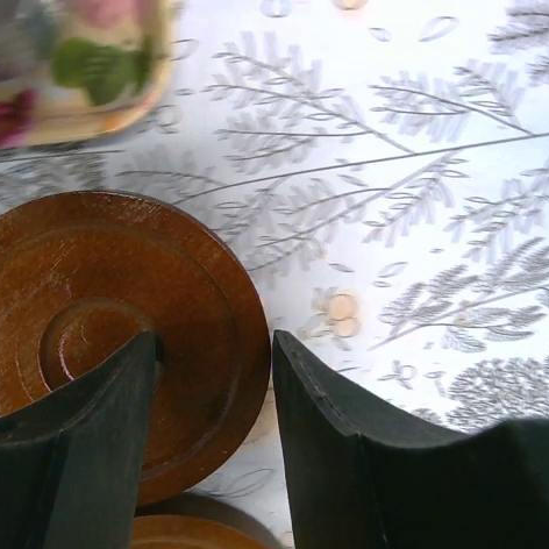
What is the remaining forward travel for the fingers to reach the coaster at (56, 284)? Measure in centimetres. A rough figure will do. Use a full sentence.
Along the tool axis, the coaster at (56, 284) sits beyond the tool tip by 1 centimetre.
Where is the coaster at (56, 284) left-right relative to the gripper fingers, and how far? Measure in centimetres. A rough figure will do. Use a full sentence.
The lateral move that lines the hand up with the coaster at (56, 284) is 5 centimetres left.
